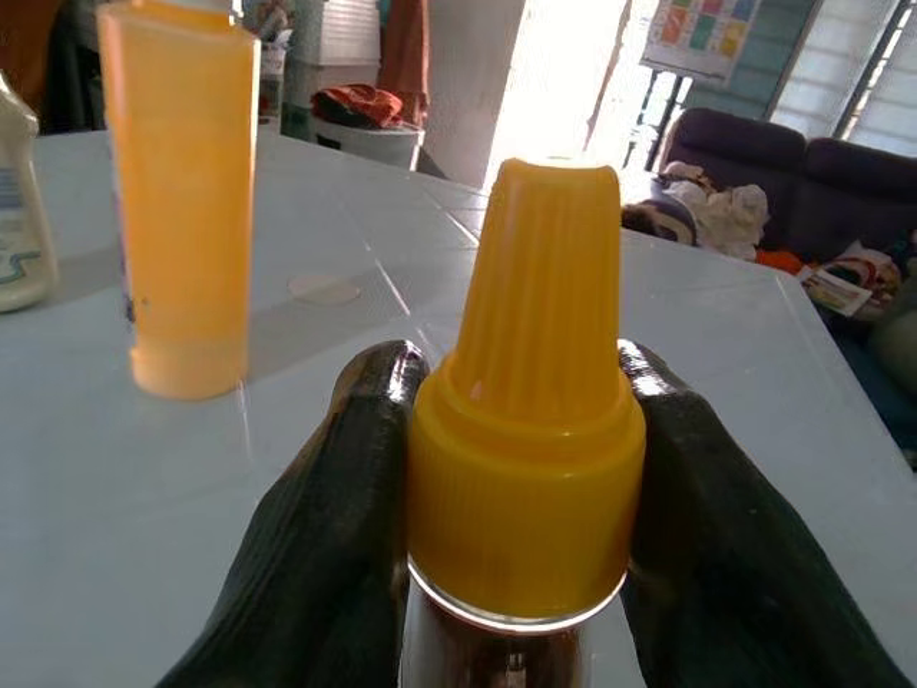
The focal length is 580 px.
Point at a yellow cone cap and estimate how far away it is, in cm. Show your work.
Position in the image: (525, 445)
Endpoints: (513, 616), (550, 165)
Size in the image = √((550 - 513)² + (616 - 165)²) = 453 px
Physical size ≈ 5.2 cm
Distance = focal length × physical size / size in the image = 580 × 5.2 / 453 = 6.7 cm
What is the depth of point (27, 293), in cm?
29.0
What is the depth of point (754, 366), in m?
0.411
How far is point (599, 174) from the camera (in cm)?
6.1
